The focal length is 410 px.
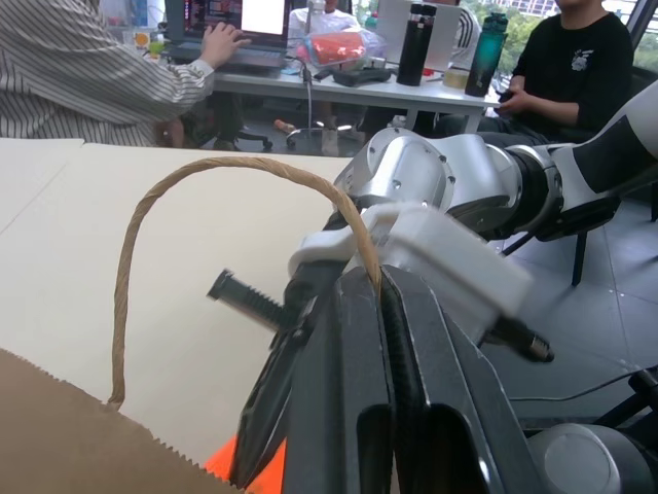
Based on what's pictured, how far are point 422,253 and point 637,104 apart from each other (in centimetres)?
28.8

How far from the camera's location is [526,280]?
0.123 meters

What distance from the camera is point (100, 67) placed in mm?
777

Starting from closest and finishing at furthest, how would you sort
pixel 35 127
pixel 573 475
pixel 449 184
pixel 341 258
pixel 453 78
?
pixel 341 258 → pixel 449 184 → pixel 573 475 → pixel 35 127 → pixel 453 78

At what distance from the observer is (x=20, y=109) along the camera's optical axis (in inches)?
29.53

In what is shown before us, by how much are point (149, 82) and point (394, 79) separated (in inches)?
25.37

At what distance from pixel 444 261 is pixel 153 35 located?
122.1 cm

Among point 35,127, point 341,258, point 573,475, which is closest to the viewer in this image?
point 341,258

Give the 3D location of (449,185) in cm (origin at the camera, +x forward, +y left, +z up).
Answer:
(23.6, -7.2, 3.7)

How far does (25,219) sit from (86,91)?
1.668 ft

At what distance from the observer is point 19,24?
28.00 inches

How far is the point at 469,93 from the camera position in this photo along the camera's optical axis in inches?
42.19

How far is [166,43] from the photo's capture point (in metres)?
1.033

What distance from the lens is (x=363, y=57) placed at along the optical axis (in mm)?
1038

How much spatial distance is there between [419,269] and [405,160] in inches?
4.38

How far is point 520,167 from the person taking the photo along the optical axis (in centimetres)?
28.8

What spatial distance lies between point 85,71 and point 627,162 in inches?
35.15

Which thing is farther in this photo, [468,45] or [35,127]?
[468,45]

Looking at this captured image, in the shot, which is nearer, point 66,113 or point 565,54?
point 66,113

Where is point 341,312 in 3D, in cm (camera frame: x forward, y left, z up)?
(7.1, -0.3, -1.1)

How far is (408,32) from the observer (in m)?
1.023

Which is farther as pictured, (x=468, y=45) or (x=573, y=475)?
(x=468, y=45)

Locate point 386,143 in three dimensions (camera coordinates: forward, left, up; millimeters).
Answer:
(232, -34, 61)
